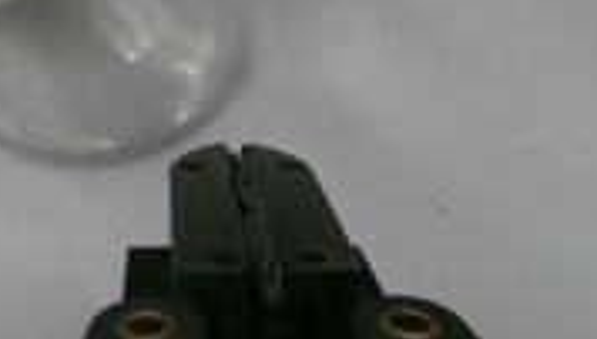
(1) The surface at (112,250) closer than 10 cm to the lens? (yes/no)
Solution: No.
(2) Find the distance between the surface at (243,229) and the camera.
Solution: 8.7 cm or so.
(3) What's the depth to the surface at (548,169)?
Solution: Depth: 17.1 cm.
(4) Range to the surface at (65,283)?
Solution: The depth is 14.6 cm.
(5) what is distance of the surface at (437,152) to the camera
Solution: It's about 17.1 cm away.
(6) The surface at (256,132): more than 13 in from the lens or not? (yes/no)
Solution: No.
